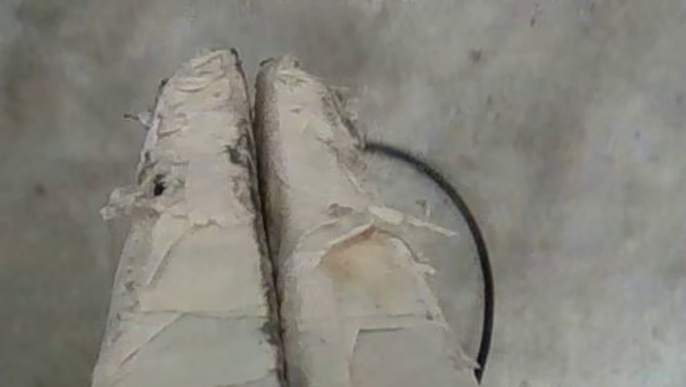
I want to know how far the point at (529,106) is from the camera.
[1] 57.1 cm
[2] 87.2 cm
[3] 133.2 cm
[1]
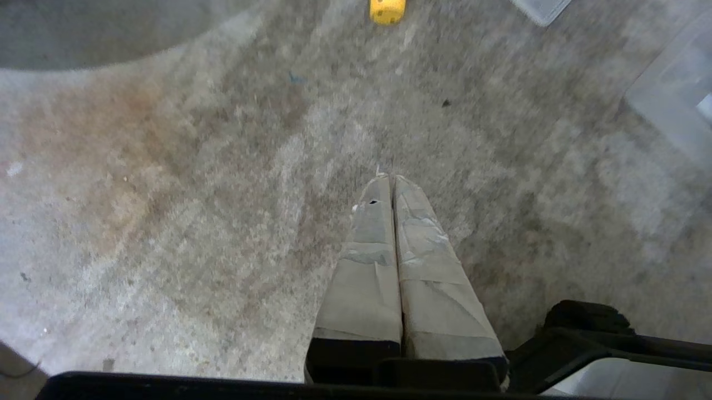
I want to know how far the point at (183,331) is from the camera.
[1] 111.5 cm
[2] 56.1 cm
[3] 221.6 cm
[2]
